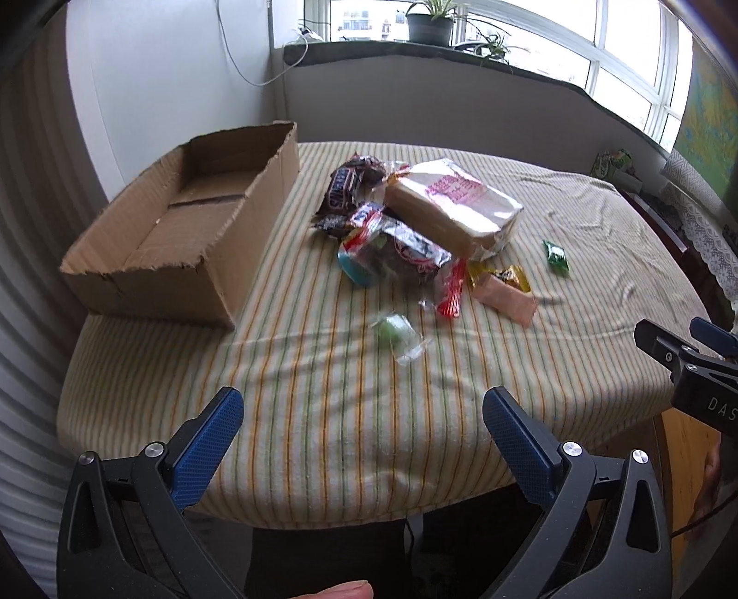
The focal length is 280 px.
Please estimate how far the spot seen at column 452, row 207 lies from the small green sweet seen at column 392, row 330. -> 118 millimetres
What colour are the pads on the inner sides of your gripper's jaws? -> The pads on the jaws are blue.
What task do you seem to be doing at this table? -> I seem to be picking up wrapped sweets and snacks from the table, perhaps to put them in the open box.
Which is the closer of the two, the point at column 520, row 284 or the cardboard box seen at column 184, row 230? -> The point at column 520, row 284
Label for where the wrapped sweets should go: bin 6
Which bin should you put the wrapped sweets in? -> The wrapped sweets should go in bin 6.
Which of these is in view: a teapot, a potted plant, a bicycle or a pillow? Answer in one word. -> Plant
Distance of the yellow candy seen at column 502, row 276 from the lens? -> 194 millimetres
